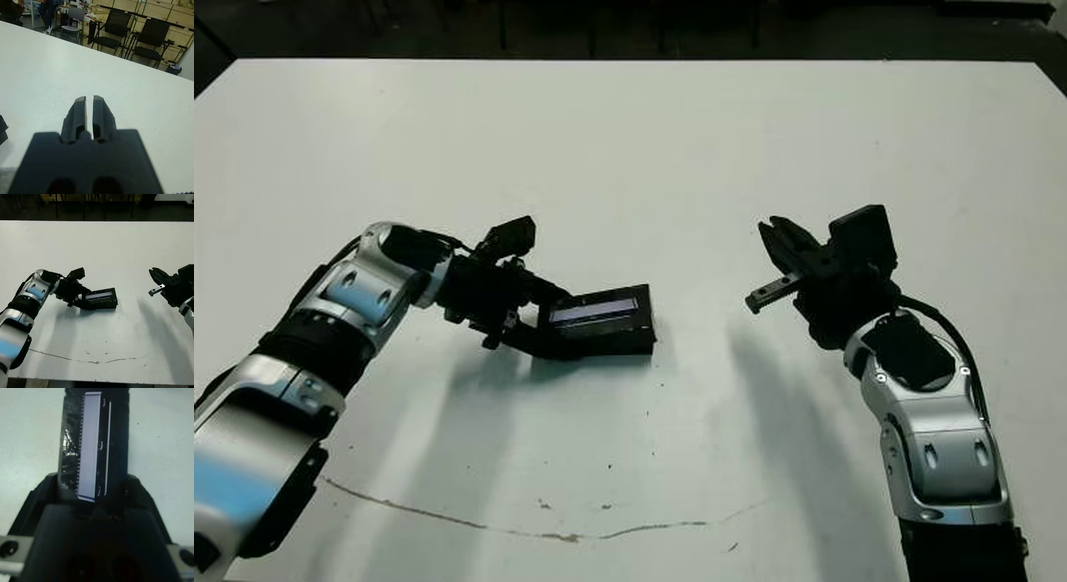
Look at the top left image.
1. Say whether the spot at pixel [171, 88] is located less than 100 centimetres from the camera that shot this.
Yes.
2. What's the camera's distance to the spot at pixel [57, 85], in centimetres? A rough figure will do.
Looks like 30 centimetres.
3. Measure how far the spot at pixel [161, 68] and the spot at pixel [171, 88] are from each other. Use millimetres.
About 2568 millimetres.
